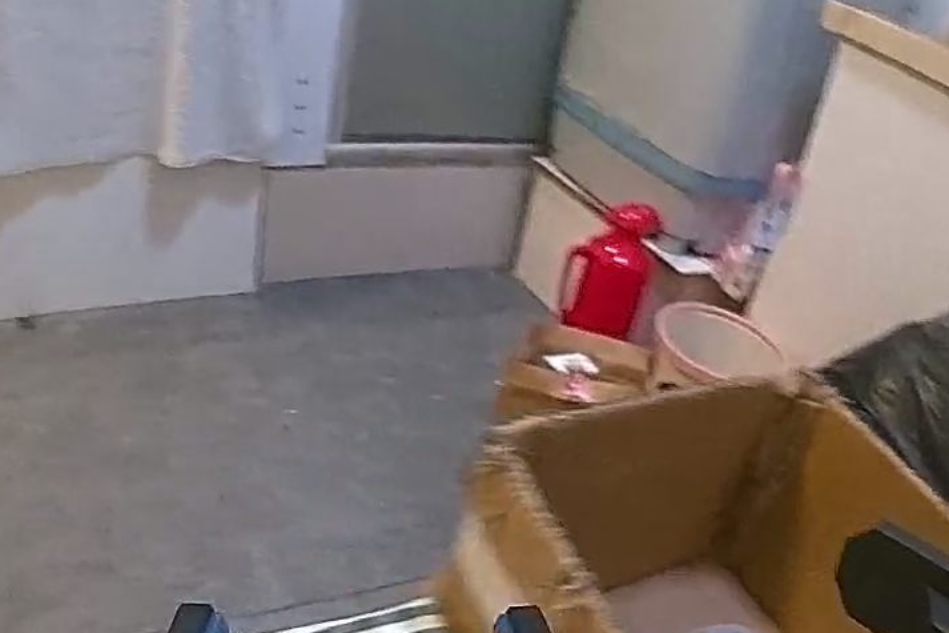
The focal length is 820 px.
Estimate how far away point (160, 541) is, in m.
1.059
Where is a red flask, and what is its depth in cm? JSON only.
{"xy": [604, 273], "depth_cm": 126.1}
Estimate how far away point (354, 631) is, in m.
0.365
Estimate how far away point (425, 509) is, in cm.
117.2
